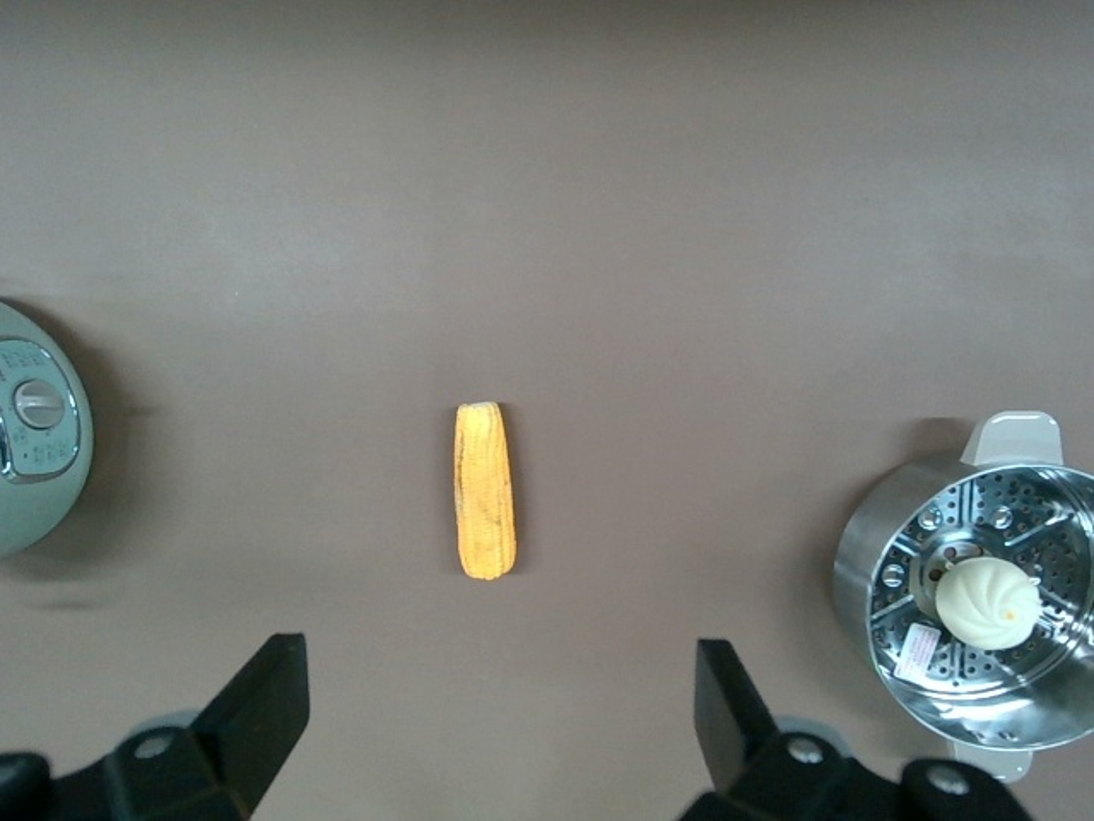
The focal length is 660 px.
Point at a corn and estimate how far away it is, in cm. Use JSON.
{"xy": [484, 486], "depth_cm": 56.4}
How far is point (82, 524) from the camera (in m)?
0.641
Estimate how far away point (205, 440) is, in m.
0.624
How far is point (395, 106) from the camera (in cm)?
57.7
